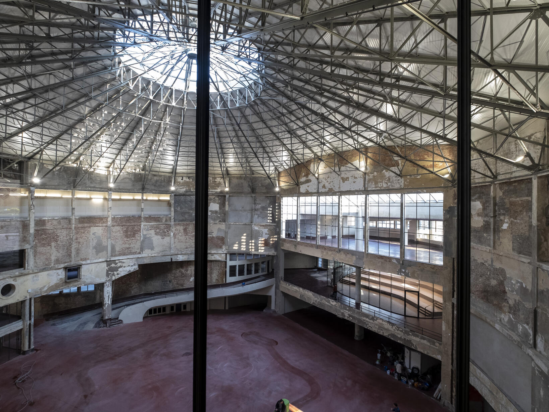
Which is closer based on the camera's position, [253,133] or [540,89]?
[540,89]

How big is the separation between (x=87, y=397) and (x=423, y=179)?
23.2m

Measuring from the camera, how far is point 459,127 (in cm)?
390

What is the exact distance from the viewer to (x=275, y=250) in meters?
28.8

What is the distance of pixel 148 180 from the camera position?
2717cm

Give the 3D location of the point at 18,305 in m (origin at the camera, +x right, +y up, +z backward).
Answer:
(-20.38, -7.91, -20.02)

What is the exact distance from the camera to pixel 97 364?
16.6 metres

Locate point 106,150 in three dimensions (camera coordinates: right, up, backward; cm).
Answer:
(-1460, 479, -2203)

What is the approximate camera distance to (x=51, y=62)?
1168 centimetres

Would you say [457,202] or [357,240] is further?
[357,240]

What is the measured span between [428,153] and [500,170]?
4611 mm

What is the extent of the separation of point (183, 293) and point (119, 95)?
1914 cm

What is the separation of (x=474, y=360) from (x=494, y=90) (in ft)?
43.0

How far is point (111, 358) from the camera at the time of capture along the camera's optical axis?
1740 cm

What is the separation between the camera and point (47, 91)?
15301 millimetres

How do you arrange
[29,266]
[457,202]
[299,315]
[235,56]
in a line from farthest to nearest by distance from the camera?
[299,315] > [29,266] > [235,56] > [457,202]

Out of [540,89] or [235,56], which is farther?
[235,56]

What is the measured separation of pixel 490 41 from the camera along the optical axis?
25.7ft

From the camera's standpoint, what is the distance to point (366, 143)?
2005 centimetres

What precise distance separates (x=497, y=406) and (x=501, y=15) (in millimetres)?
15880

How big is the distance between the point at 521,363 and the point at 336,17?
15.8 meters

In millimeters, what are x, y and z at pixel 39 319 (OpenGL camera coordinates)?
(-21010, -10136, -22462)

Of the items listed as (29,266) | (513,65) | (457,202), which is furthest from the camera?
(29,266)
